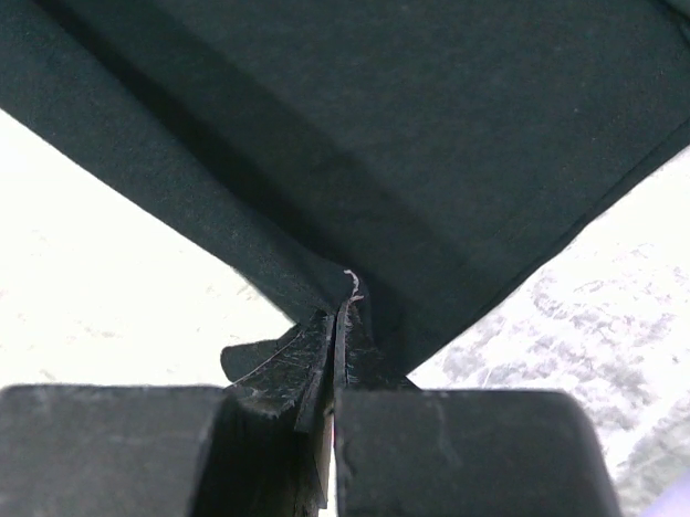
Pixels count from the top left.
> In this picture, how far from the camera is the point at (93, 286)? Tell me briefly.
It's about 22.8cm away.
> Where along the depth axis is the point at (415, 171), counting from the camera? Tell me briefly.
It's about 19.7cm away.
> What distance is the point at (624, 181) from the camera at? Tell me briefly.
18.9cm, roughly.
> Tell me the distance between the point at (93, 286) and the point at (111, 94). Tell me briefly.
About 10.3cm.
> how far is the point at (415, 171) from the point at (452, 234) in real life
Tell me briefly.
Just about 3.4cm.
